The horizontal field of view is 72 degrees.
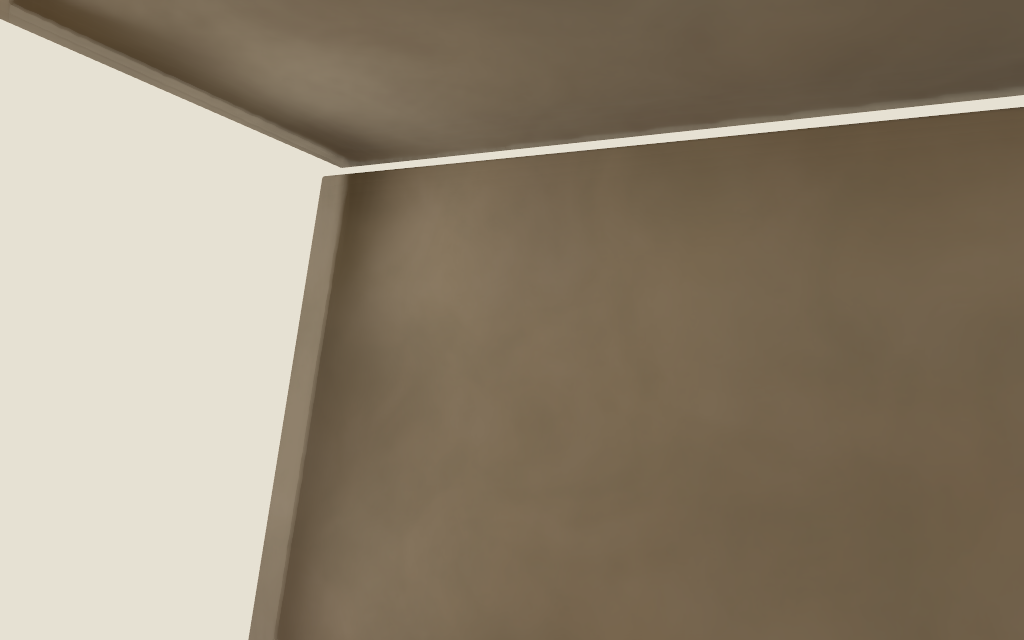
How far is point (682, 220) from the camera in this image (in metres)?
1.604

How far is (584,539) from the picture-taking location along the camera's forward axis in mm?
1619

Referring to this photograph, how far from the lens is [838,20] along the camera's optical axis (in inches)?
46.01

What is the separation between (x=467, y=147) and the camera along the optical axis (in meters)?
2.038

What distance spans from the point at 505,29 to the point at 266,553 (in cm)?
174.5

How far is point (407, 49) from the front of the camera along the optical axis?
1474mm

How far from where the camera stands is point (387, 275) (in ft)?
6.920

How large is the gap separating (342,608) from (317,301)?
0.936 m

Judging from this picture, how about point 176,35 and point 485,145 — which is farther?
point 485,145

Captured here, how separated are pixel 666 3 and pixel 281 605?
1.963 m

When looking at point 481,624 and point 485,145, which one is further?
point 485,145

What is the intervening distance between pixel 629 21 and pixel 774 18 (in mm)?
245

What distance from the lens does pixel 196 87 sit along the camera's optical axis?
184.4 cm

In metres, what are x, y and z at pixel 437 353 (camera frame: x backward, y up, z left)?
(-1.953, -0.093, 0.208)

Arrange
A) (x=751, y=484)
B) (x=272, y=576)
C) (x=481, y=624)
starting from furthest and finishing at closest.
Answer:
1. (x=272, y=576)
2. (x=481, y=624)
3. (x=751, y=484)

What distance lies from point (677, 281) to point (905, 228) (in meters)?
0.460

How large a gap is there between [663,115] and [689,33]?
373 millimetres

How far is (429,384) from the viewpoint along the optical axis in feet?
6.402

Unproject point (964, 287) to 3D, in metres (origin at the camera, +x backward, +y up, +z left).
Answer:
(-1.277, 0.059, -0.825)

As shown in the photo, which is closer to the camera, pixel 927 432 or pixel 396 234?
pixel 927 432

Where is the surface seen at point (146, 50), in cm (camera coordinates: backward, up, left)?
(-165.1, 63.6, 86.2)

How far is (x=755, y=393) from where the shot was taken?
1455mm

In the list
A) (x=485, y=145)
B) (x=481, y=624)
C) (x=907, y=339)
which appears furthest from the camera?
(x=485, y=145)
